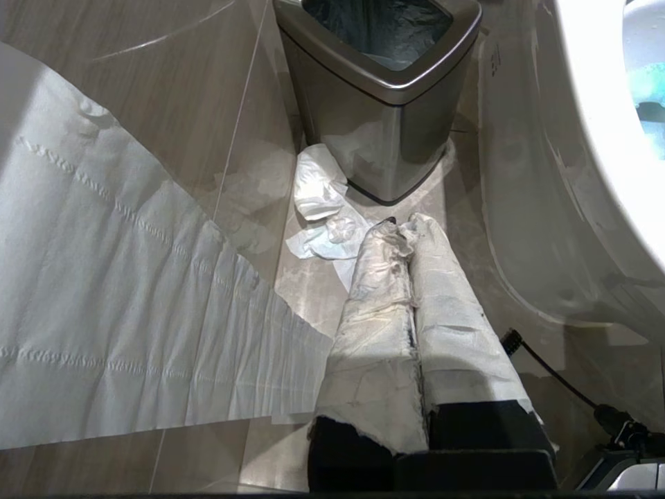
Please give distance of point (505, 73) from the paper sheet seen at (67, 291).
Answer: Going straight from point (505, 73) to the paper sheet seen at (67, 291) covers 74.2 centimetres.
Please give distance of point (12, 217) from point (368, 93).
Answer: Going straight from point (12, 217) to point (368, 93) covers 46.8 centimetres.
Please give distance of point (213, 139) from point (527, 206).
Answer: Going straight from point (213, 139) to point (527, 206) covers 46.4 centimetres.
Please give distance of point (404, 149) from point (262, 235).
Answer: Going straight from point (404, 149) to point (262, 235) covers 23.6 centimetres.
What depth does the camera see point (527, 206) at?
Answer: From the viewpoint of this photo, point (527, 206) is 66.7 centimetres away.
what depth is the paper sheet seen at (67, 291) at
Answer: Relative to the camera, the paper sheet seen at (67, 291) sits at a depth of 15.2 centimetres.
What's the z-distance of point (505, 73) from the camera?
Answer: The distance from the camera to point (505, 73) is 72.4 centimetres.
